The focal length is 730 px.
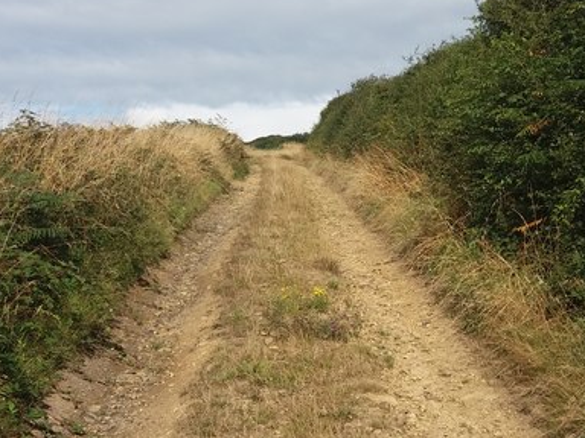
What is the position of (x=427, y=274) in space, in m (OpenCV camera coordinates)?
(1.78, 0.73, 9.55)

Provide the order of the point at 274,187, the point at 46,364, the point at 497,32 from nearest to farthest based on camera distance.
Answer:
the point at 46,364 → the point at 497,32 → the point at 274,187

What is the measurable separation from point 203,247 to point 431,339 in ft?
21.3

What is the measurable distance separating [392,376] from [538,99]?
12.5ft

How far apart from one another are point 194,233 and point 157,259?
314 centimetres

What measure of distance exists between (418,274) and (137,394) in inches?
176

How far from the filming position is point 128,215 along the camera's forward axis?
34.1 feet

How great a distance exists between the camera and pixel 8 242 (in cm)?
689

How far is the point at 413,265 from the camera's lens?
1017 cm

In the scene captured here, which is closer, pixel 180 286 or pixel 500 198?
pixel 500 198

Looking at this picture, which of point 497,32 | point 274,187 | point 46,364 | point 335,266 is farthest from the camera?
point 274,187

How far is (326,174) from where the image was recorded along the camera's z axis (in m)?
25.5

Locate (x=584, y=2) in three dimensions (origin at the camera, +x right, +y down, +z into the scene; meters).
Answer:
(3.73, -2.78, 9.05)

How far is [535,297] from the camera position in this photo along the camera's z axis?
6970 millimetres

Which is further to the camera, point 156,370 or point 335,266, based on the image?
point 335,266

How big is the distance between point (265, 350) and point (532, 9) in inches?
309

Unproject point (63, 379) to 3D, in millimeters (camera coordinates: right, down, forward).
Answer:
(-1974, 1389, 6563)

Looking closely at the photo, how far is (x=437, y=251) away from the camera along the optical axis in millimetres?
9646

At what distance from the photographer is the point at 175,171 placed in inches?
673

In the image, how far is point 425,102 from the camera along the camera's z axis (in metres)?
15.6

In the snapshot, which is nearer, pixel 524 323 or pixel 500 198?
pixel 524 323

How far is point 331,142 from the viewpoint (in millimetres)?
33123

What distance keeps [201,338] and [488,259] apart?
3.29 meters
